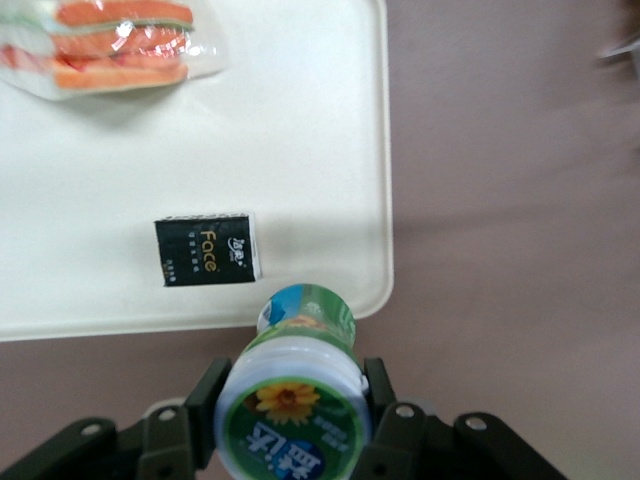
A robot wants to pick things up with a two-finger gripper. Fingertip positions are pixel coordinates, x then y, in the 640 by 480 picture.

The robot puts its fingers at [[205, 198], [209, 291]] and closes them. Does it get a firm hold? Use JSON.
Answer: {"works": true}

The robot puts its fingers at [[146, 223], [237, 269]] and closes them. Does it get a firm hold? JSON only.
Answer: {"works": false, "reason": "finger_hits_object"}

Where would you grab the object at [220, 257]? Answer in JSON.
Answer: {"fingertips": [[206, 200], [218, 289]]}

